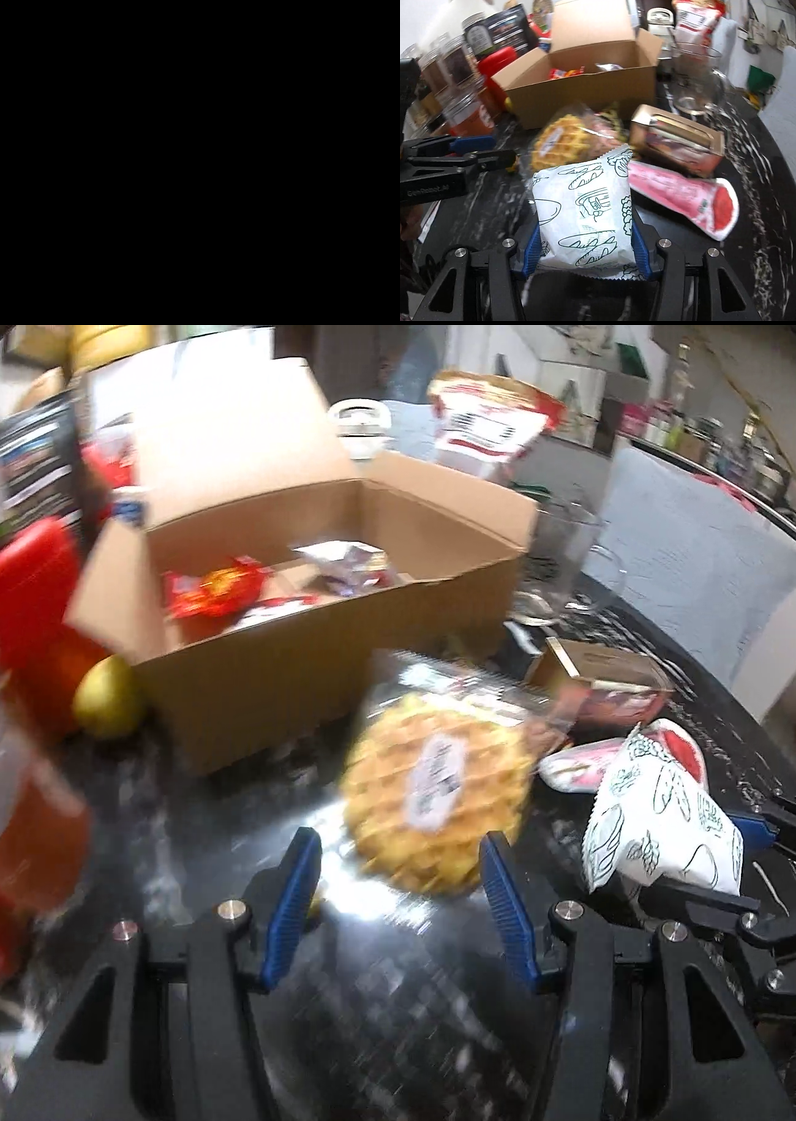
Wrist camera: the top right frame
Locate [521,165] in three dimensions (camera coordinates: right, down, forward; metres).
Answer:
(-0.113, 0.008, 0.235)

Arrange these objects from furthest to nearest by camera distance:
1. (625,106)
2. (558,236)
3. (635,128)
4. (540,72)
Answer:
(540,72), (625,106), (635,128), (558,236)

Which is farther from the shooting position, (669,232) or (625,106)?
(625,106)

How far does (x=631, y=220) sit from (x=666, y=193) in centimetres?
7.2

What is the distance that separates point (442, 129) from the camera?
0.235m

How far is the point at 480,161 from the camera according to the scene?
0.116 meters

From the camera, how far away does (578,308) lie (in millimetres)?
105

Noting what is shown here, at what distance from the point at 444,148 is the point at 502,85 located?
152mm

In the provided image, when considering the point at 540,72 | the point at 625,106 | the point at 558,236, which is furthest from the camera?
the point at 540,72

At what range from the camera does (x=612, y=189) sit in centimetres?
10.4

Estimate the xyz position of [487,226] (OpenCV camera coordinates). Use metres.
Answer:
(-0.139, 0.083, 0.172)

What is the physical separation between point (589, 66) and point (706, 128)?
35.7 cm

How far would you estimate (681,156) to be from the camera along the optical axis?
0.164m

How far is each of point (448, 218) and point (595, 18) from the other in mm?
570

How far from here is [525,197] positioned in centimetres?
19.5

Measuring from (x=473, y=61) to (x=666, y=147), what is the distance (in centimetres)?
39.8

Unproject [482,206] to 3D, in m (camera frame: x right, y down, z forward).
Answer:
(-0.159, 0.064, 0.194)

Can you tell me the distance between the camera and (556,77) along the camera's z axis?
0.374 meters

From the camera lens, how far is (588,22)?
1.184 feet

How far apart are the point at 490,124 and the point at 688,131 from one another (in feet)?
1.126

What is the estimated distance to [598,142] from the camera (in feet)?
0.609

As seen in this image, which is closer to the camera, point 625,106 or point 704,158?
point 704,158

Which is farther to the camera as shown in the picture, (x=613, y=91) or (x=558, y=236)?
(x=613, y=91)
